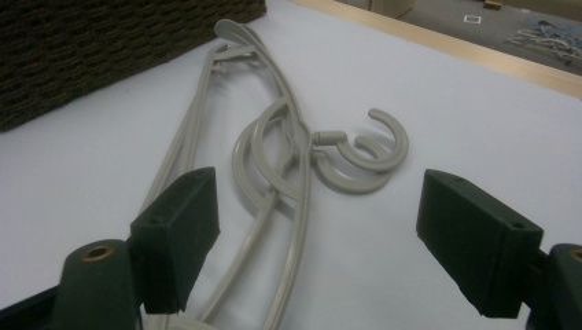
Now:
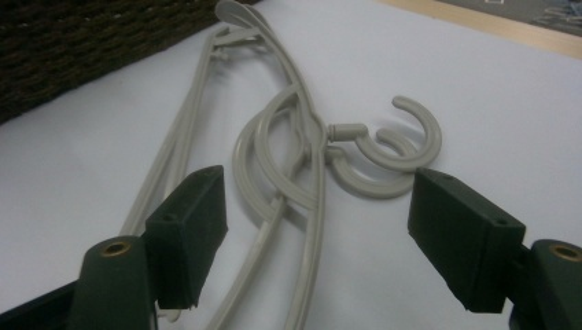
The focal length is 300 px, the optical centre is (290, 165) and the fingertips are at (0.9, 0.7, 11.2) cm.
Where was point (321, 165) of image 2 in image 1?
[307, 166]
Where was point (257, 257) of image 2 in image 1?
[252, 243]
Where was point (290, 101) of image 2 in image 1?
[281, 110]
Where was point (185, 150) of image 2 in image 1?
[192, 151]
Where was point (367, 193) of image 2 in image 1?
[345, 189]
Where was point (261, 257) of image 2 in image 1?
[257, 240]
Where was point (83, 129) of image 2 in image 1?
[94, 132]
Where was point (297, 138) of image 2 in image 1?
[287, 142]
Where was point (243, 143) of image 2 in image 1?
[241, 145]
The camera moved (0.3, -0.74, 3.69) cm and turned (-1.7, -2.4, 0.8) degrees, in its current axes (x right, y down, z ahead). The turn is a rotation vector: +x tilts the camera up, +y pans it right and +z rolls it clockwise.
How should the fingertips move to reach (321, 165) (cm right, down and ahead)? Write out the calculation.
In image 1: (307, 166)
Lens distortion: small
With the camera's turn undone = (307, 166) rotated by (1.7, 2.4, -0.8) degrees = (320, 157)
Shift in y = 157 - 165 = -8 px, too small to triangulate
Depth ≈ 20.7 cm
Right of the camera = (x - centre x) * depth / focal length = (321 - 290) * 20.7 / 300 = 2.1 cm
Down from the camera = (y - centre y) * depth / focal length = (165 - 165) * 20.7 / 300 = 0.0 cm
From the fingertips = (right, down, depth) - fingertips = (2.1, 0.0, 20.7) - (0.9, 0.7, 11.2) = (1.2, -0.7, 9.5) cm
Would closing now pinch that exact spot? no
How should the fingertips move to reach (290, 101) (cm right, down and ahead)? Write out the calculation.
In image 1: (281, 110)
Lens distortion: small
With the camera's turn undone = (281, 110) rotated by (1.7, 2.4, -0.8) degrees = (293, 101)
Shift in x = 293 - 290 = 3 px, too small to triangulate
Depth ≈ 25.2 cm
Right of the camera = (x - centre x) * depth / focal length = (290 - 290) * 25.2 / 300 = 0.0 cm
Down from the camera = (y - centre y) * depth / focal length = (101 - 165) * 25.2 / 300 = -5.4 cm
From the fingertips = (right, down, depth) - fingertips = (0.0, -5.4, 25.2) - (0.9, 0.7, 11.2) = (-0.9, -6.1, 14.0) cm
Would closing now pinch that exact spot? no
